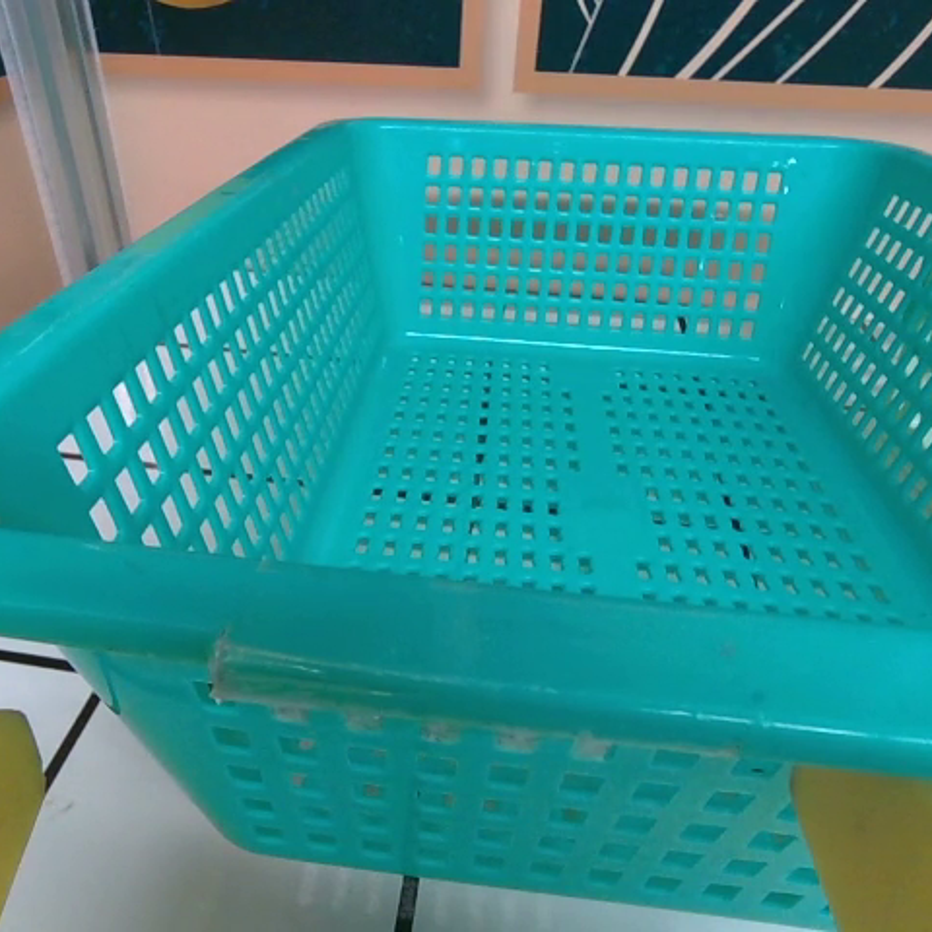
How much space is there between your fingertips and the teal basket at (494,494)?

7.7in

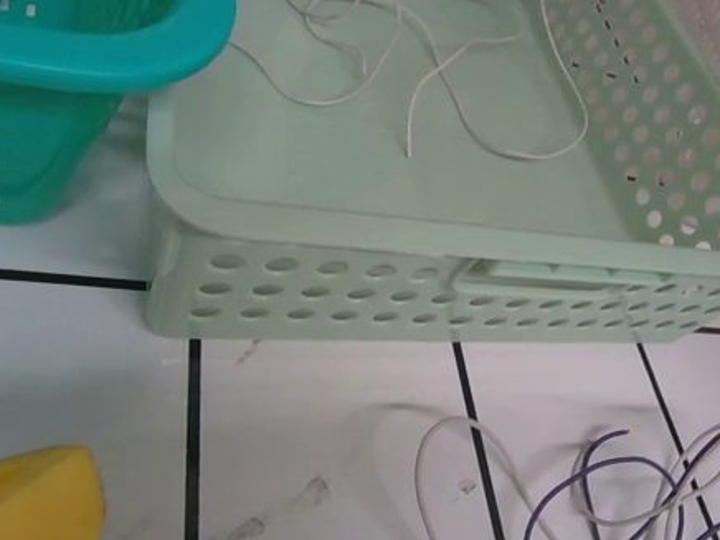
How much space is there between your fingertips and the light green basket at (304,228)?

2.9in

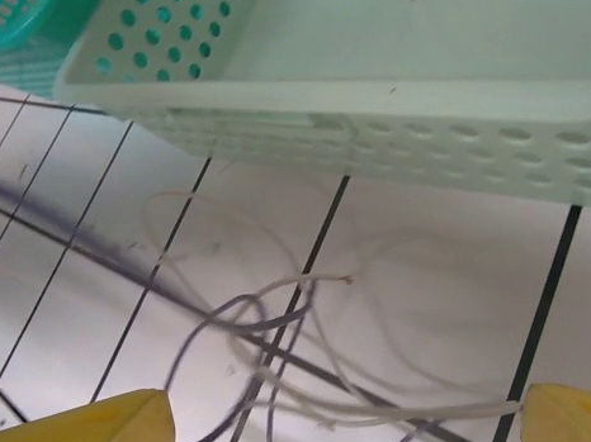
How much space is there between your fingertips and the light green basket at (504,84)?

3.0in

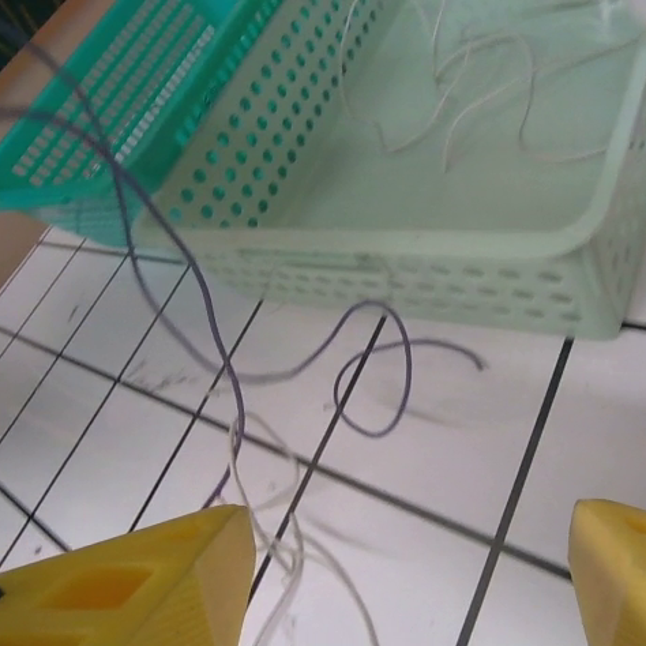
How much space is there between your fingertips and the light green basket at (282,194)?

12.4in

